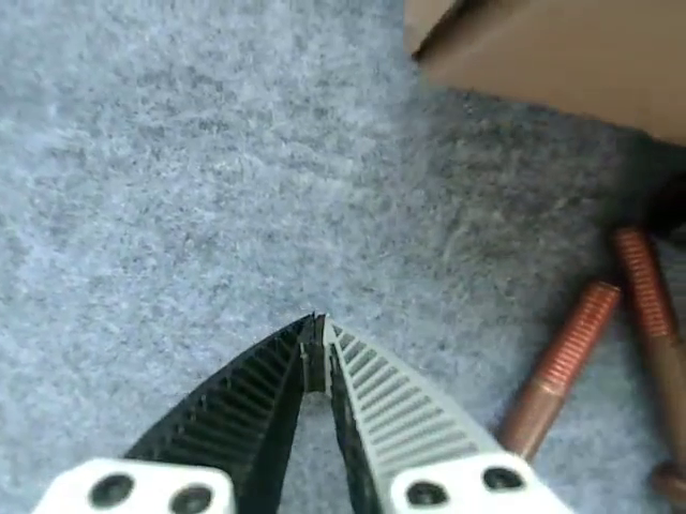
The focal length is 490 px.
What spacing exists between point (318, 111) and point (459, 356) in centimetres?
6.6

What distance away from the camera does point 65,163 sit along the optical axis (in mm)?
111

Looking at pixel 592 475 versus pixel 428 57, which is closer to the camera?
pixel 428 57

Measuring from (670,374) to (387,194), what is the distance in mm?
76

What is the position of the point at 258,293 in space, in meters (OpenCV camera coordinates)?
(-0.018, 0.010, 0.115)

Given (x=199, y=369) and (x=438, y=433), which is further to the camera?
(x=199, y=369)

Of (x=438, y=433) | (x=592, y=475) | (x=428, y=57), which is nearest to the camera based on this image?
(x=438, y=433)

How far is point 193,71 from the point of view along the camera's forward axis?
10.8 cm

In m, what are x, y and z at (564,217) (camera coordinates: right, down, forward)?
(0.053, -0.008, 0.113)

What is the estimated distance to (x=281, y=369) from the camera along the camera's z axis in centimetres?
10.0

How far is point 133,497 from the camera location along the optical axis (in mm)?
66

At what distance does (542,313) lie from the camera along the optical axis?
0.116m

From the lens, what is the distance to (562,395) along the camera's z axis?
11.2 cm

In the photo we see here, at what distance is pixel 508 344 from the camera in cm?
11.7

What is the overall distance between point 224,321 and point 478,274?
6.1cm

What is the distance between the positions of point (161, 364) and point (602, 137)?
0.116 metres

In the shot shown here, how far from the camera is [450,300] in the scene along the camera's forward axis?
0.115 m

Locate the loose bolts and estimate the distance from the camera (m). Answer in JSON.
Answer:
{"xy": [556, 363], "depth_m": 0.112}
